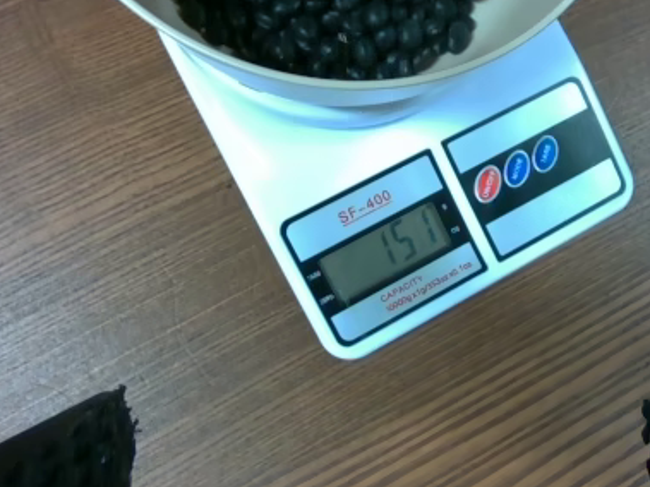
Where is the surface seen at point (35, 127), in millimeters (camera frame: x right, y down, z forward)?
(-117, -48, 244)

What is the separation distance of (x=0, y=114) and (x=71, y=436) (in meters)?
0.202

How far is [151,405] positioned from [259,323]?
53 millimetres

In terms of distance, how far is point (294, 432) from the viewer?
0.778 feet

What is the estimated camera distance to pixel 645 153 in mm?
245

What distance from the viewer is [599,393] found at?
239mm

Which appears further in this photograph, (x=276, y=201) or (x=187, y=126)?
(x=187, y=126)

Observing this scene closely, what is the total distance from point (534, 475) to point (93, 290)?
0.664 feet

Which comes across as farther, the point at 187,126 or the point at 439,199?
the point at 187,126

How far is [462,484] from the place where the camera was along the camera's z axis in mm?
236

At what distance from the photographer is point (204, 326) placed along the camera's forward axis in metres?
0.239

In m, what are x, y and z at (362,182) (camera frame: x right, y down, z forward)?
(0.015, -0.024, 0.220)

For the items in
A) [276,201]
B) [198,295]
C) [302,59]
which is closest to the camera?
[302,59]

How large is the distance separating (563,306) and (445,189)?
8.0cm

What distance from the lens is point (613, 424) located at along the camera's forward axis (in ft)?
0.780

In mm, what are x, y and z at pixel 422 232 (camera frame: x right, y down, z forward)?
(40, -5, 223)

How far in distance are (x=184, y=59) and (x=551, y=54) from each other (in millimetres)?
150

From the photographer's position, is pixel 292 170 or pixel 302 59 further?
pixel 292 170

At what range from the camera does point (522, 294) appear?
24.1 cm

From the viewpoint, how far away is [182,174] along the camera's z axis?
0.243 meters

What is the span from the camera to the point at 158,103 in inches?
9.63

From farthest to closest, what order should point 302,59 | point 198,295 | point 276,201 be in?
1. point 198,295
2. point 276,201
3. point 302,59

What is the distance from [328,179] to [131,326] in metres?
0.100
